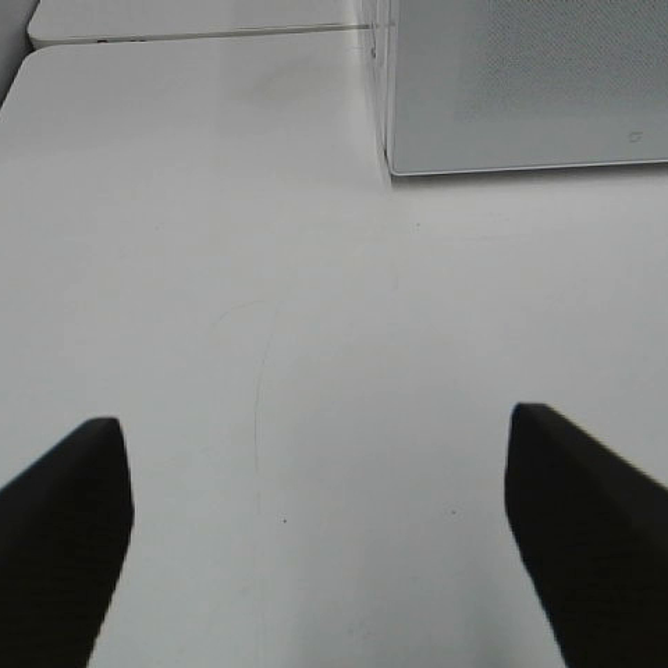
Q1. lateral offset of the microwave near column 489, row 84 from the end effector's fingertips. Round it.
A1. 12 centimeters right

Q2. Give the vertical distance between the gripper's pointing direction and the microwave in the hand-mounted camera view. Round it.
A2. 5 centimeters up

Q3. what depth is the microwave at
Round it.
A3. 46 centimeters

